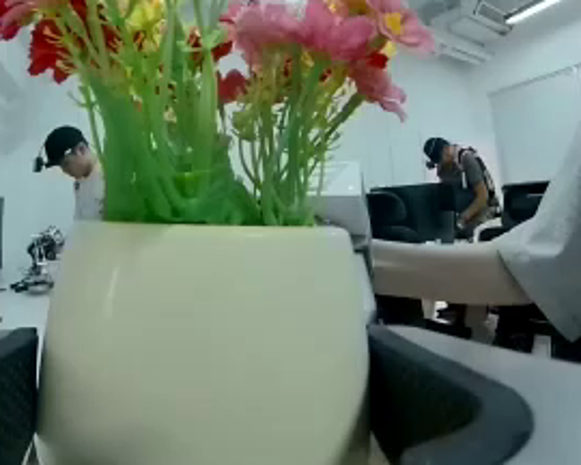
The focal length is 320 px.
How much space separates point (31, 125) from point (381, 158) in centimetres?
300.8

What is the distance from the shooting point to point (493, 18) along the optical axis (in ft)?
9.876

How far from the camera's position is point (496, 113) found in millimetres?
3738

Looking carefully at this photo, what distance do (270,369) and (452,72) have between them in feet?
15.160

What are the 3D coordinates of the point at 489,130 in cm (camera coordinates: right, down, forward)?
(255.8, -118.2, 384.3)

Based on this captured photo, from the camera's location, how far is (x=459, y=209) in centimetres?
248.5

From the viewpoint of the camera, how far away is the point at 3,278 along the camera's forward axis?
1371 mm

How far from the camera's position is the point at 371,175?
3.046m

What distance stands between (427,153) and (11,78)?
10.467ft

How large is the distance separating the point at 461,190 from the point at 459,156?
13.41 inches

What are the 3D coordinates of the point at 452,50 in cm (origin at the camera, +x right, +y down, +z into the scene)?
(195.9, -197.5, 332.7)

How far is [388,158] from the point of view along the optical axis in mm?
3150

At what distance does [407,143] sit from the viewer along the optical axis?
3281mm

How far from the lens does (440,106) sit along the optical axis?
3.546 meters

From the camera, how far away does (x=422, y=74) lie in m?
3.405

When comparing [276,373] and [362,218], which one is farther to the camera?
[362,218]

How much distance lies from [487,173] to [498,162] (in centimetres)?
162.0

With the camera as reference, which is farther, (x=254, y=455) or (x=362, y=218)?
(x=362, y=218)

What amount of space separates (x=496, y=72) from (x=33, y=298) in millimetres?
4960

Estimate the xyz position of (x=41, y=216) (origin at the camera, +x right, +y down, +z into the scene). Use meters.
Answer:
(-1.651, -0.057, 1.779)
